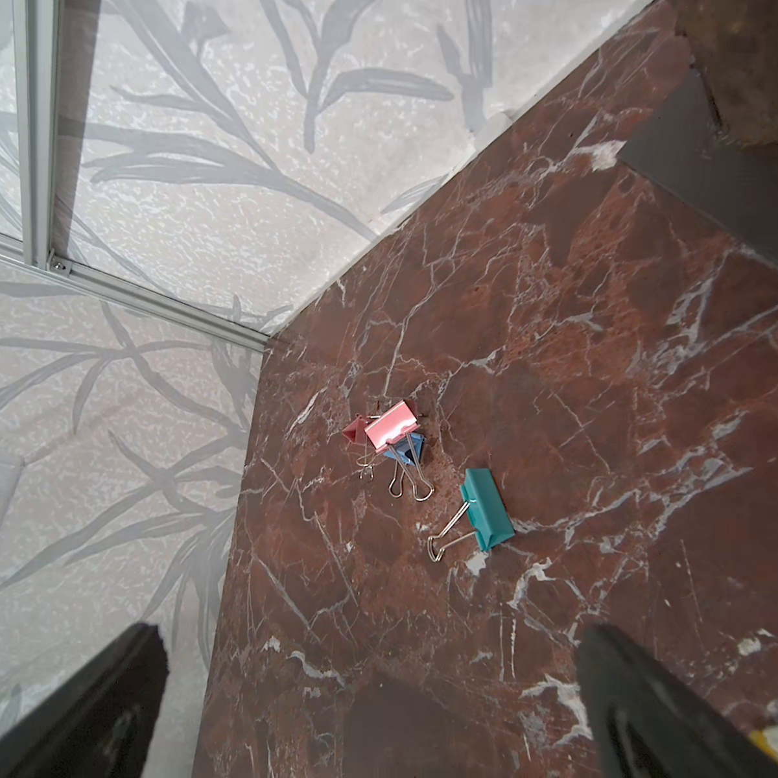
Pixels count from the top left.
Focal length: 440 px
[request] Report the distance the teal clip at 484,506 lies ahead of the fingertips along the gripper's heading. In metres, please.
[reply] 0.181 m
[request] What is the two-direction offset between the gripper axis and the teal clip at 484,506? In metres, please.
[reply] right: 0.080 m, then down: 0.118 m
